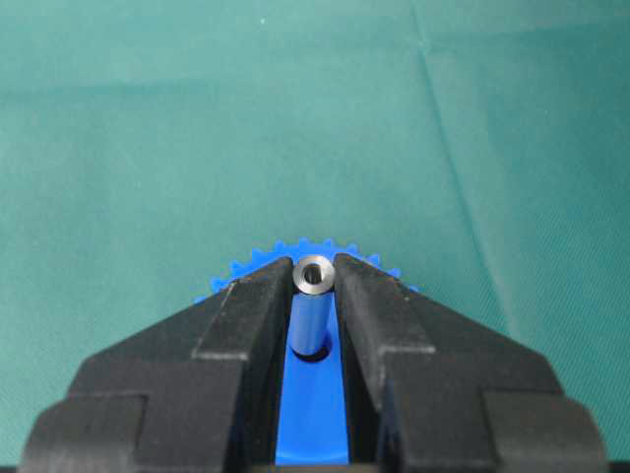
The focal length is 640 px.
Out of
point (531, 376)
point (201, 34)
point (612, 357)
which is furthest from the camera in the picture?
point (201, 34)

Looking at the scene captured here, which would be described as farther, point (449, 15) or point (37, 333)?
point (449, 15)

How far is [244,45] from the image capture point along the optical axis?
0.307 m

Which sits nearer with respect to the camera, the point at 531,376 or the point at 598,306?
the point at 531,376

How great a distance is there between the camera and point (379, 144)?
0.285 metres

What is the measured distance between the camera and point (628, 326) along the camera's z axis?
251mm

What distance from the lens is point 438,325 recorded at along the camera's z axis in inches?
3.82

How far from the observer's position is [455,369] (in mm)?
82

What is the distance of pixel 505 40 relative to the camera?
310 millimetres

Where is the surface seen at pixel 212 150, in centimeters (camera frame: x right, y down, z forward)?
(-4.4, -4.2, 28.3)

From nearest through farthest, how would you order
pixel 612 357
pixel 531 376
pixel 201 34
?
pixel 531 376
pixel 612 357
pixel 201 34

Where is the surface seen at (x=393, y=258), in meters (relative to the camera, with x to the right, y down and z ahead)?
(0.034, 0.005, 0.262)

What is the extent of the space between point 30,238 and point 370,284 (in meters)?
0.194

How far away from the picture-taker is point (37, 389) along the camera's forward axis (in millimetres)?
239

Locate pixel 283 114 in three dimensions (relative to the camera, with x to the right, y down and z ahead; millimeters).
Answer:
(-13, -60, 291)

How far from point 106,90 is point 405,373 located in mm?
255

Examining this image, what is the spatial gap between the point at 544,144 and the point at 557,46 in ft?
0.189

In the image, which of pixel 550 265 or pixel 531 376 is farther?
pixel 550 265

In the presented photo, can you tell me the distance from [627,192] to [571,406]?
23.0 cm

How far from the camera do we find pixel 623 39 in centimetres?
31.1

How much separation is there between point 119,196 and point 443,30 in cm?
17.3

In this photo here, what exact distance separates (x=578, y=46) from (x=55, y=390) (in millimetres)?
279

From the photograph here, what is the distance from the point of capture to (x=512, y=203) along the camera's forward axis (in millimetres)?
273
